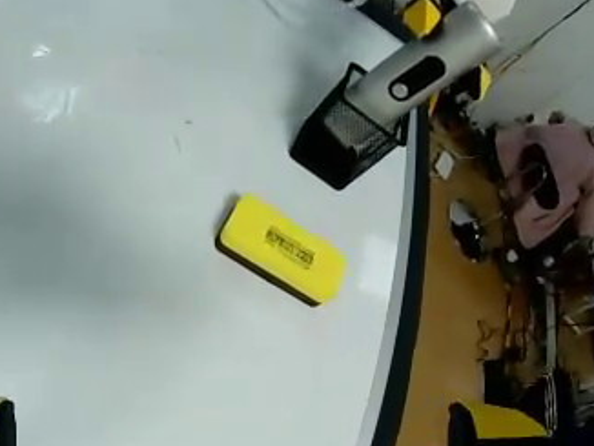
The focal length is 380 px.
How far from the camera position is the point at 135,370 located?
0.770 feet

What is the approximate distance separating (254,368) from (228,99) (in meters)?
0.271

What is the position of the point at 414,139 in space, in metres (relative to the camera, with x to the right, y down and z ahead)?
(0.179, -0.125, 0.551)

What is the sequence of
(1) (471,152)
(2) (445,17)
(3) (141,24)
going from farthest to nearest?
1. (1) (471,152)
2. (3) (141,24)
3. (2) (445,17)

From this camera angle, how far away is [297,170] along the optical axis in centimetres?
39.4

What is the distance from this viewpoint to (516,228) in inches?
61.32

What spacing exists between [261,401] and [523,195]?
1.646 metres

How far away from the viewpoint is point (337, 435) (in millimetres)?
293

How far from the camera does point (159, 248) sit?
28.3 cm

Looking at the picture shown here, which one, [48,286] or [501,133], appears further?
[501,133]

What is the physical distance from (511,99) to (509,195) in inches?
50.16

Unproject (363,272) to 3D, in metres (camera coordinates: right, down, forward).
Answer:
(0.068, 0.049, 0.381)

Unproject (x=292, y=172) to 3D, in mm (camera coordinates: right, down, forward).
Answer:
(-4, -52, 389)

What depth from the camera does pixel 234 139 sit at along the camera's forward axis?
14.53 inches

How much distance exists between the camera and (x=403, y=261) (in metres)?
0.422

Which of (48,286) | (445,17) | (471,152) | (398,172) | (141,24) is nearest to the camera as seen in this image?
(48,286)

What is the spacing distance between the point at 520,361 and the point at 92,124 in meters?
2.316

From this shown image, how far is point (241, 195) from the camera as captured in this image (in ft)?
1.127

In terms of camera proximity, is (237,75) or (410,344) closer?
(410,344)

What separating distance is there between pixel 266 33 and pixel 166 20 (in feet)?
0.464

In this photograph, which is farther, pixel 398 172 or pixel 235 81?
pixel 398 172

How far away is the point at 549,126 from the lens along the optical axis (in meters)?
1.460

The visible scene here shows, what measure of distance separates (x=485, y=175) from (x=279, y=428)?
263.2 cm
